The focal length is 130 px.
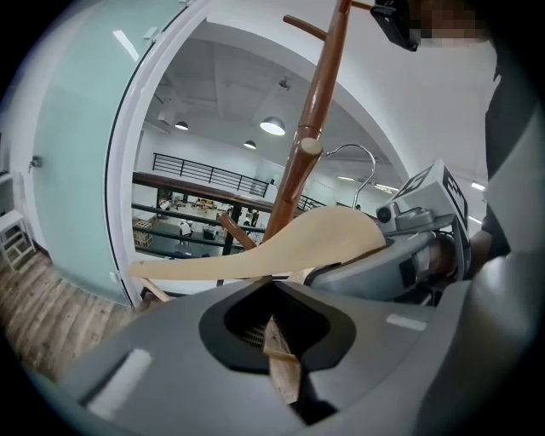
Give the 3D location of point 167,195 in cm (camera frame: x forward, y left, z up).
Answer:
(668.4, 659.4, 133.2)

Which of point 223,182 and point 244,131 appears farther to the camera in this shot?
point 223,182

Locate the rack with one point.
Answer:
[320,93]

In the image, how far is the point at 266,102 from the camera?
131.80 inches

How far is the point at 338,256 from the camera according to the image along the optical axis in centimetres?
9.1

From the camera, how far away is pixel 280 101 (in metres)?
3.16

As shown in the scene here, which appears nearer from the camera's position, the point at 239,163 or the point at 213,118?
the point at 213,118

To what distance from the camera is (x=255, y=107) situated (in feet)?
12.38

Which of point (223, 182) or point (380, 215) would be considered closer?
point (380, 215)

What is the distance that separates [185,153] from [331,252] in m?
7.35

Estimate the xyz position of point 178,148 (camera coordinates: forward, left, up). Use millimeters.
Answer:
(4969, 4557, 3301)

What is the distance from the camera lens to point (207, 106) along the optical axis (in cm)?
390.5

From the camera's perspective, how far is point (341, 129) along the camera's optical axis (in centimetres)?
341.1

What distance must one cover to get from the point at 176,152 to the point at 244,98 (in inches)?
164.66

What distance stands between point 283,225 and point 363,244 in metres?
0.11

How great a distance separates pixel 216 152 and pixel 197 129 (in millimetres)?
1435

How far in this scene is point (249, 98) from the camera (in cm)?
328.5

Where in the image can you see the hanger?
[280, 251]

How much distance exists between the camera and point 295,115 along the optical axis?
11.936ft
